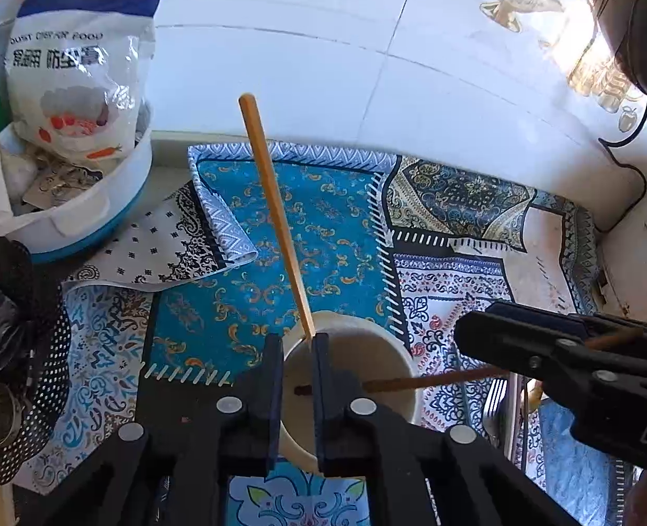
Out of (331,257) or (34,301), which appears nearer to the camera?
(34,301)

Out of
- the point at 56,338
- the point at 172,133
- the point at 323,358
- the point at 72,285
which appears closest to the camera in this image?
the point at 323,358

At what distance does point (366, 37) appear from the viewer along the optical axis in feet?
0.80

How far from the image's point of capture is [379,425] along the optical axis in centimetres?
7.1

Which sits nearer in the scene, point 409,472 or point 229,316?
point 409,472

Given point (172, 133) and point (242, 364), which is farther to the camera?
point (172, 133)

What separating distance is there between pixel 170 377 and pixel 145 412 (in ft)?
0.12

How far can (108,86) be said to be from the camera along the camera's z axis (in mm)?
159

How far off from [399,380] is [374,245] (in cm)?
19.9

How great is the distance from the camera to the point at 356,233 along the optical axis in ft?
1.15

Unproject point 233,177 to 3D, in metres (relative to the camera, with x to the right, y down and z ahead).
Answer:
(-0.102, -0.097, 0.347)

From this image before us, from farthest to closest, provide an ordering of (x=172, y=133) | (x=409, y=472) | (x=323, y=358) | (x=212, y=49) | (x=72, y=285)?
(x=172, y=133)
(x=212, y=49)
(x=72, y=285)
(x=323, y=358)
(x=409, y=472)

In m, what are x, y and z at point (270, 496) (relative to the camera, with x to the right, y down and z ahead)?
(-0.036, 0.172, 0.189)

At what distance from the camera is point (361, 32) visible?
240mm

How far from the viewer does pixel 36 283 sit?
168mm

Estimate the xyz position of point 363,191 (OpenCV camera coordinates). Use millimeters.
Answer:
(50, -87, 383)

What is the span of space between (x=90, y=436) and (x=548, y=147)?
0.59 metres

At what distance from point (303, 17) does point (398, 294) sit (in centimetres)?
28.1

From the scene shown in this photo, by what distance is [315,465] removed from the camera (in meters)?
0.14

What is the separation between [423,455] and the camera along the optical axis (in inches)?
2.56

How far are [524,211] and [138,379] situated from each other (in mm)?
534

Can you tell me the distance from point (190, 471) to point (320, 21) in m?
0.32

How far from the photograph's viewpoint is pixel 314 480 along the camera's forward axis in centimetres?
20.3
